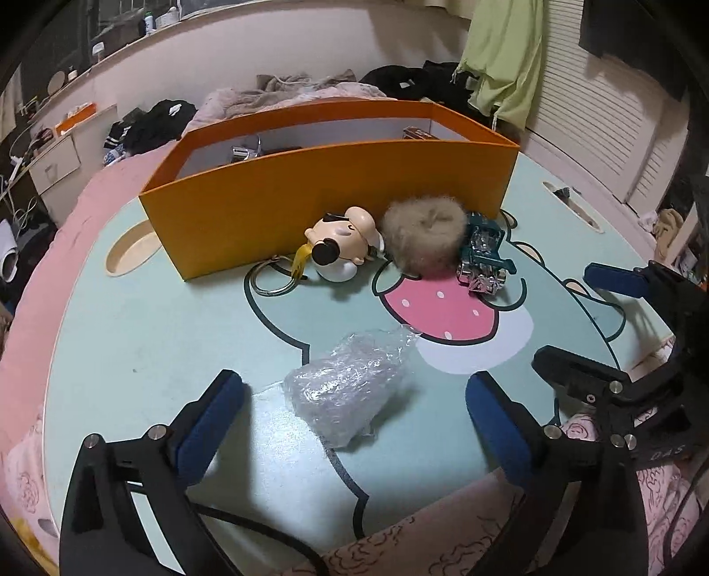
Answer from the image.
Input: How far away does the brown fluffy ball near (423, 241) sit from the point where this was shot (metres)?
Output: 0.138 metres
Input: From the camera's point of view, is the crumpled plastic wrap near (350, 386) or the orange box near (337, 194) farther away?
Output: the orange box
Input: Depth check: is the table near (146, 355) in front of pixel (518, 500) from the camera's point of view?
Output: no
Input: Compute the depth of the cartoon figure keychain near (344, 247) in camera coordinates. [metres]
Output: 0.133 metres
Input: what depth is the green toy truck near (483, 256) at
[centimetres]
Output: 13.8 centimetres
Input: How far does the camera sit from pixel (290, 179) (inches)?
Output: 5.0 inches
